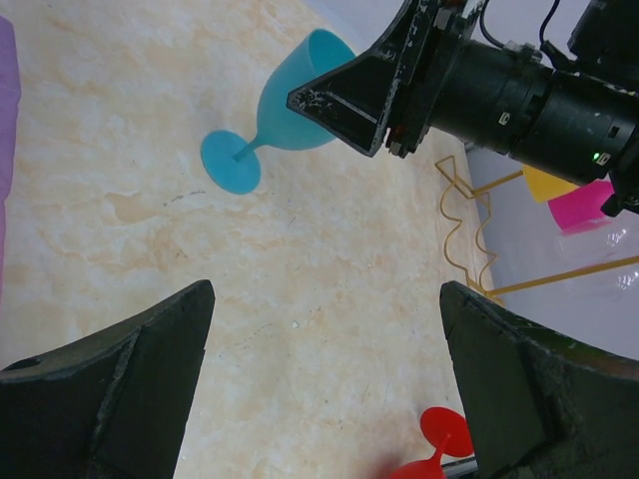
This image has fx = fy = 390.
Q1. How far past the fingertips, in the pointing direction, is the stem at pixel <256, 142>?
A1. 232 mm.

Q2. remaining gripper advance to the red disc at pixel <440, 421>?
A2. 62 mm.

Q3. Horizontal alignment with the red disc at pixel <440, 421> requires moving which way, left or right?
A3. Right.

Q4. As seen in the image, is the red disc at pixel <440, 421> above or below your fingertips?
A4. Below.

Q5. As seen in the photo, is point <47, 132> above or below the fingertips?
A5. Above.

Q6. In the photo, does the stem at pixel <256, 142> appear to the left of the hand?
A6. Yes.

